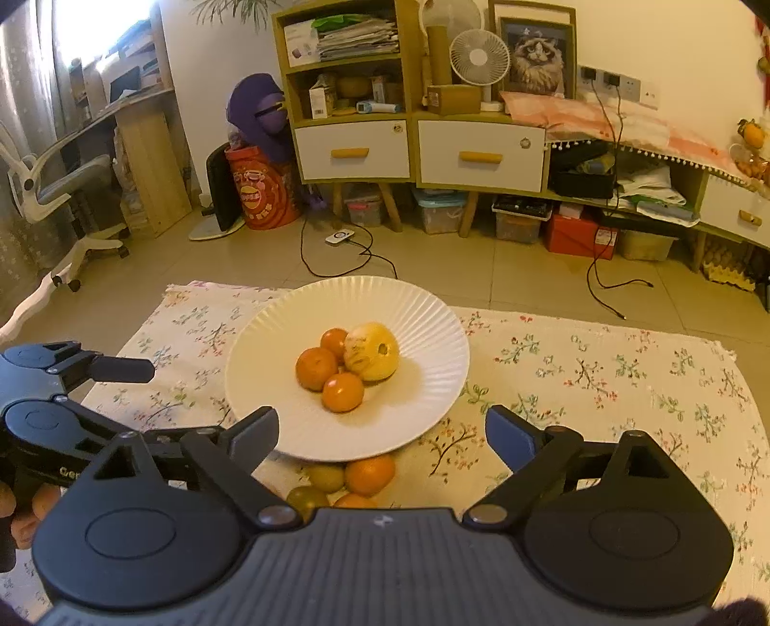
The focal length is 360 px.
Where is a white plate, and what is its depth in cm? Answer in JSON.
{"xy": [399, 407], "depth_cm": 28.2}
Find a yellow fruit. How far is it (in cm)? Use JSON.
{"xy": [370, 344], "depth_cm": 29.7}
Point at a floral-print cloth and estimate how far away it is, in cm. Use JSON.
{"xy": [600, 381], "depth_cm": 29.1}
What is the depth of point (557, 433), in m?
0.087
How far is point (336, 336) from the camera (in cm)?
33.0
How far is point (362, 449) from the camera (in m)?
0.236
